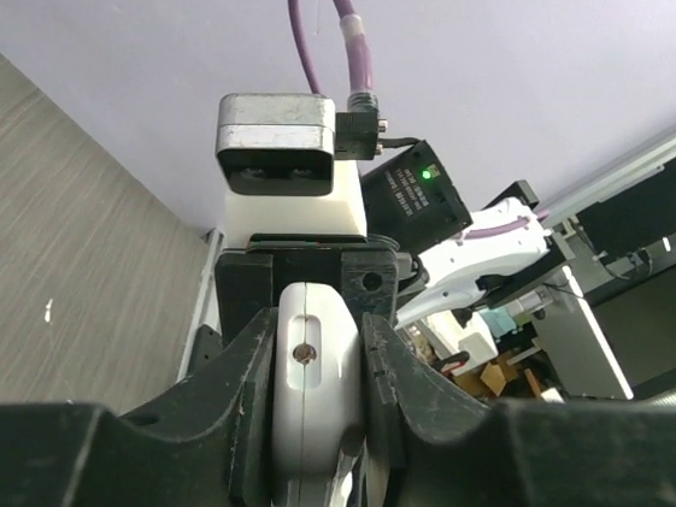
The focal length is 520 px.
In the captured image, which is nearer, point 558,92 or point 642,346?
point 558,92

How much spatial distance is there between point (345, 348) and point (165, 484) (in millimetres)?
70

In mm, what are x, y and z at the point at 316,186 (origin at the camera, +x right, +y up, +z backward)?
(-9, 26, -204)

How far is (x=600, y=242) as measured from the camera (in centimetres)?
94.6

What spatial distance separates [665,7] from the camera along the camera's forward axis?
2.200 feet

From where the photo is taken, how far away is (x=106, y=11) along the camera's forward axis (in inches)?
24.05

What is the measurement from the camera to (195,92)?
0.677 metres

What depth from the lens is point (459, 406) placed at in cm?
7.9

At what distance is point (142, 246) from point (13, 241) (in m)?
0.173

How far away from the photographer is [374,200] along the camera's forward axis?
0.926 feet

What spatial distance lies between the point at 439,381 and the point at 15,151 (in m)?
0.591

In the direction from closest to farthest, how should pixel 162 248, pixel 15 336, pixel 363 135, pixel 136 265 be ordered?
pixel 363 135 → pixel 15 336 → pixel 136 265 → pixel 162 248

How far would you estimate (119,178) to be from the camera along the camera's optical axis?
0.677 m

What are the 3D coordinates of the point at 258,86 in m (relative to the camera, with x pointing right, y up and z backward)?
(-0.105, 0.220, -0.682)

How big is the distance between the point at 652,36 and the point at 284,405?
2.594 ft

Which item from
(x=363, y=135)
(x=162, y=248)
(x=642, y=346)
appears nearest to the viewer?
(x=363, y=135)

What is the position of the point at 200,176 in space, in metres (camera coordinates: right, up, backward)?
(-0.197, 0.111, -0.743)

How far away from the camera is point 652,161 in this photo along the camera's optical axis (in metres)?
0.783

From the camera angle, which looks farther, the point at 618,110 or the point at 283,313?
the point at 618,110

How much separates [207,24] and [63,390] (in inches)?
17.74

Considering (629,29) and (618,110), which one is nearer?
(629,29)

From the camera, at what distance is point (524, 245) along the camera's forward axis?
473 millimetres

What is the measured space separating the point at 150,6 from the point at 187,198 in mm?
259
